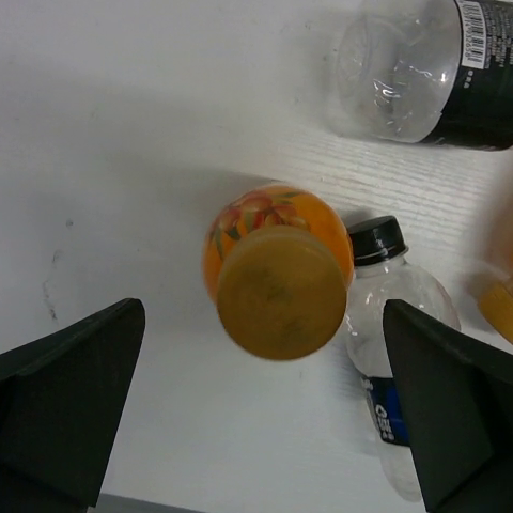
Question: If the labelled bottle at 386,277 were mistakenly moved to exactly where the orange bottle at 277,255 is, would it shift to the right or left?
Answer: left

Question: Taking horizontal pixel position as a number rising toward the right, does the labelled bottle at 386,277 score lower than the orange bottle at 277,255?
Answer: no

Question: Imagine walking toward the camera from a point far beyond both objects along its line of sight. Which would you reach first, the labelled bottle at 386,277 or the orange bottle at 277,255?
Answer: the labelled bottle

Question: If the gripper traveled in a straight line from the camera to each object, which trip would be longer, the orange bottle at 277,255 or the labelled bottle at 386,277?
Answer: the labelled bottle

